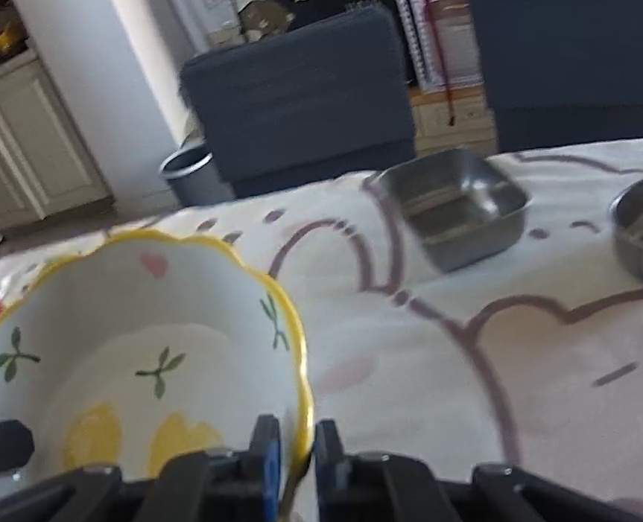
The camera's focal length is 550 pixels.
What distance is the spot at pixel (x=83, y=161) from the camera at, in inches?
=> 96
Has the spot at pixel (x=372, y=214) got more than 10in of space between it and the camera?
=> yes
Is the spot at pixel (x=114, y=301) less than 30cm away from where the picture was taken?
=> yes
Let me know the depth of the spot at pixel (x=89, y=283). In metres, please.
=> 0.19
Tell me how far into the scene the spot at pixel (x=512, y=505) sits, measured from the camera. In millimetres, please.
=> 73
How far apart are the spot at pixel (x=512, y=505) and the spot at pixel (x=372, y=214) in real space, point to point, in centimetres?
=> 49
